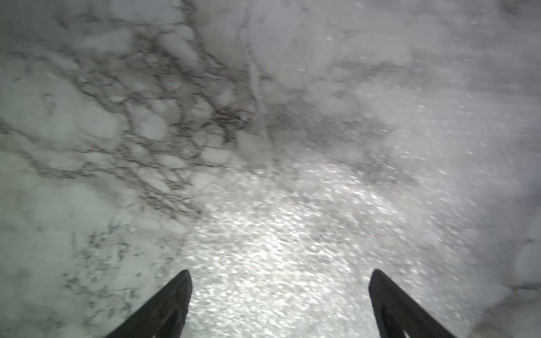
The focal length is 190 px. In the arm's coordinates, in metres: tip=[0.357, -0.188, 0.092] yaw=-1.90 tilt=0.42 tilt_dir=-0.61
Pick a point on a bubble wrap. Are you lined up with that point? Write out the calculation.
Bubble wrap: pixel (292, 205)
Spot straight below the gripper: (265, 224)
Gap right in the picture ≈ 0.026 m
Gap up in the picture ≈ 0.016 m
Picture right, in the arm's axes = (cos(yaw), sin(yaw)) = (cos(-1.90), sin(-1.90)) = (-0.323, -0.946)
Picture up, in the arm's axes = (-sin(yaw), cos(yaw)) = (0.946, -0.323)
Move = gap right * picture right + gap up * picture up = 0.026 * (-0.323, -0.946) + 0.016 * (0.946, -0.323) = (0.007, -0.030) m
Goal = tip + move = (0.357, -0.188) + (0.007, -0.030) = (0.364, -0.218) m
Distance to move = sqrt(0.007^2 + (-0.030)^2) = 0.031 m
Lined up (within 0.02 m)? 0.031 >= 0.02, so no
